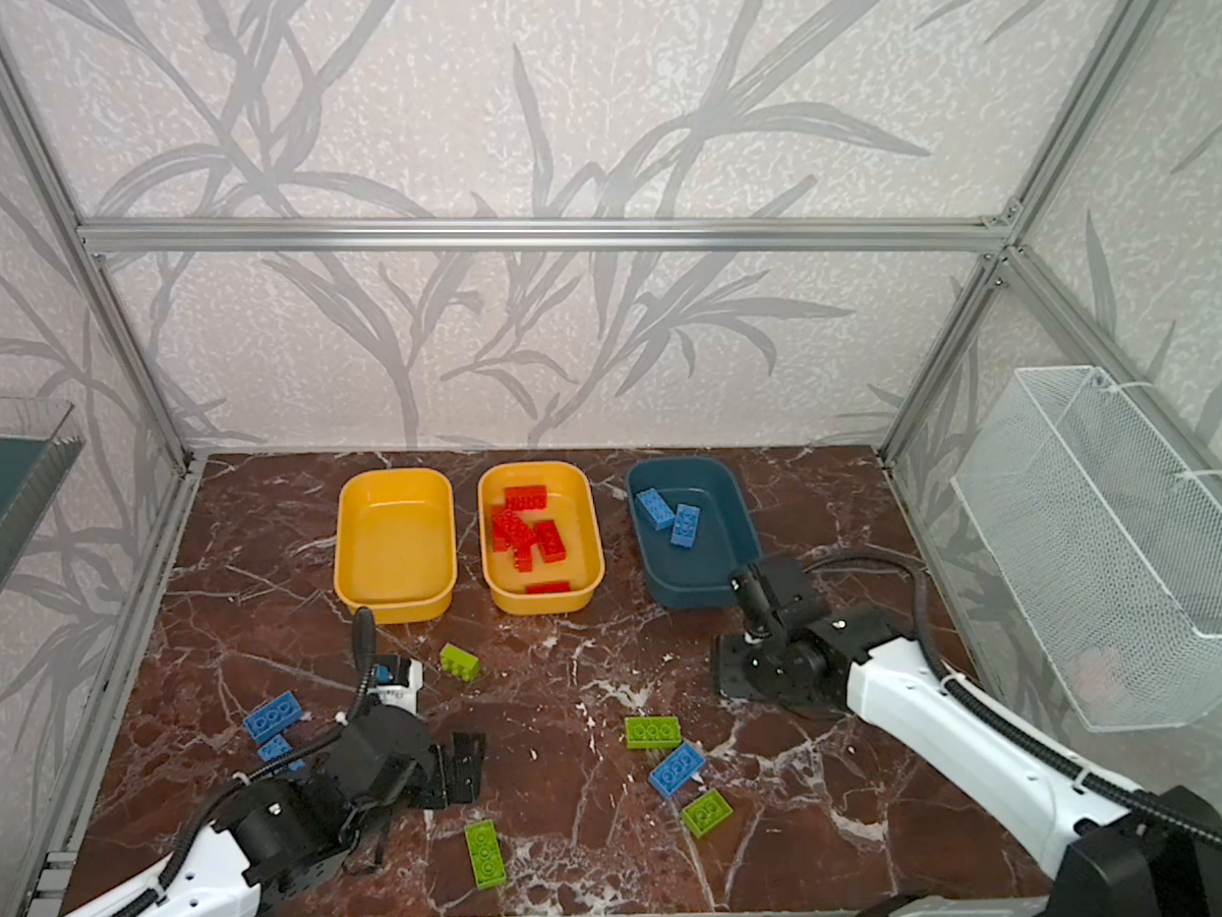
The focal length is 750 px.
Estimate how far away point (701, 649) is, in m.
1.004
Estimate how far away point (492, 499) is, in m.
1.141
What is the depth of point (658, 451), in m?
1.242
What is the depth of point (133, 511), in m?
1.146
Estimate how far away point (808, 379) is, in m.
1.170
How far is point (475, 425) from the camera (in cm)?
123.4
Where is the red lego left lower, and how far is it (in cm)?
(529, 497), 114.6 cm
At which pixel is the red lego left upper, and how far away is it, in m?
(547, 534), 1.099 m
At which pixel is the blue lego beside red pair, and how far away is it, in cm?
(661, 515), 112.5 cm
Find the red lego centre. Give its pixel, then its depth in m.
(504, 521), 1.074 m
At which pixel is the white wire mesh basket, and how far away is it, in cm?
(1133, 621), 78.1 cm
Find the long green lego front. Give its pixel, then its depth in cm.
(482, 845), 82.5 cm
